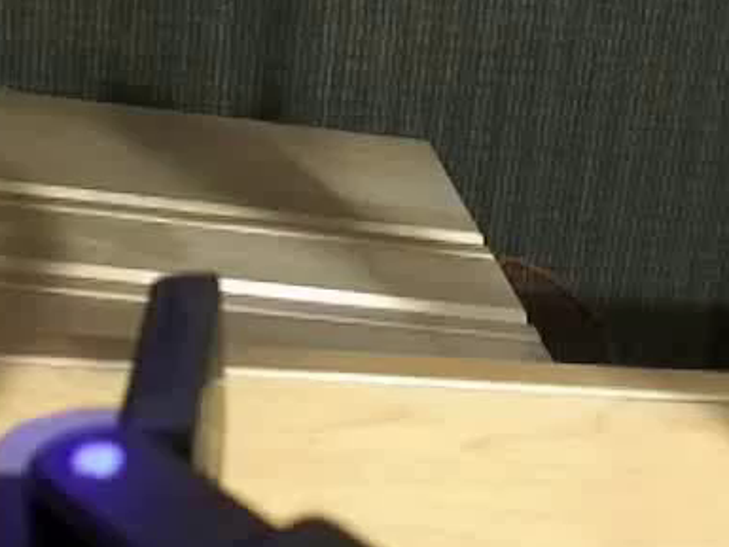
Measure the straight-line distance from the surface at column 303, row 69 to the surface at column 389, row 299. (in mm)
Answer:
496 mm.
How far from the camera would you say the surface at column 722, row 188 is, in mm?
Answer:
1349 mm.
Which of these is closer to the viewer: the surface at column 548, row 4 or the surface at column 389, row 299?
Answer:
The surface at column 389, row 299.
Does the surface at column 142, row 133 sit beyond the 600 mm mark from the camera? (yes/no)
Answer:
Yes.
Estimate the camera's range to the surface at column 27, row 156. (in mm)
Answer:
1032 mm.
